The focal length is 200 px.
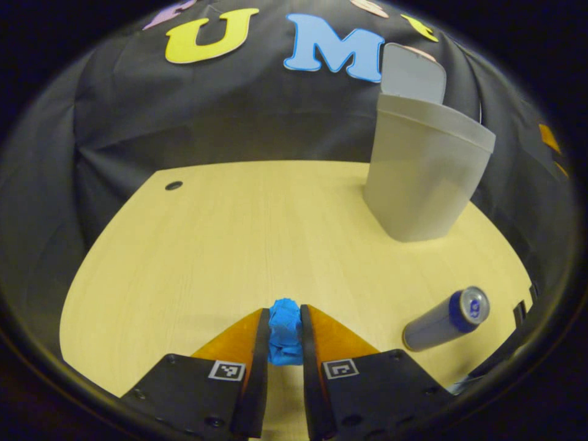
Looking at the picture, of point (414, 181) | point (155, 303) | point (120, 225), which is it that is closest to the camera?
point (155, 303)

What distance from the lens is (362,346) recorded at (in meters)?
0.08

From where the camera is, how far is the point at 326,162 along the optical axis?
741mm

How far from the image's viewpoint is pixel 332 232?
0.41 m

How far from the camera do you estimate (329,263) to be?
1.123 feet

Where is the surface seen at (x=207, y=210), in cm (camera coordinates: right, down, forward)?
(-21.5, -3.0, 45.6)

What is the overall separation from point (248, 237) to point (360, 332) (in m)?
0.29

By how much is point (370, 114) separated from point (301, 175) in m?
0.42

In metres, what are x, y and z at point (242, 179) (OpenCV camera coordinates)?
(-0.162, -0.147, 0.590)

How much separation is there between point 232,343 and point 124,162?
0.91 m

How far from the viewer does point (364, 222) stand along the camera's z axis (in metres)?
0.45

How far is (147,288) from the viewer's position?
0.848ft

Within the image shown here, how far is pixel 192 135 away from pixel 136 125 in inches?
10.21

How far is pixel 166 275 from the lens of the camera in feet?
0.95

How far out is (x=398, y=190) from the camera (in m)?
0.35

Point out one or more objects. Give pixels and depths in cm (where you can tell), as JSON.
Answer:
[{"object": "wooden desktop", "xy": [234, 239], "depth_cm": 38.1}, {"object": "grey garbage bin", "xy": [420, 175], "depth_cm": 28.8}, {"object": "blue pop can", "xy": [444, 318]}, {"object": "blue crumpled paper ball", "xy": [284, 331], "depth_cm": 10.7}]

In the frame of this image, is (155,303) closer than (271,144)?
Yes

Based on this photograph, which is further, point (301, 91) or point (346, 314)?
point (301, 91)
